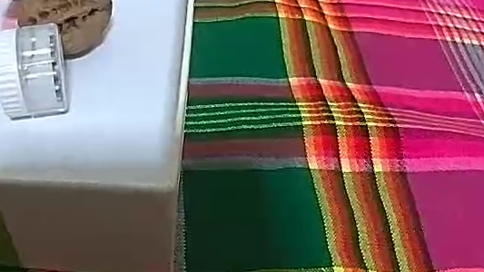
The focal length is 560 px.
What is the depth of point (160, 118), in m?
0.17
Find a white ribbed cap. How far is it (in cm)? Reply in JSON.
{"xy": [28, 53], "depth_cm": 15.1}
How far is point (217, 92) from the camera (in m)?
0.18
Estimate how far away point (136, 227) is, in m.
0.12
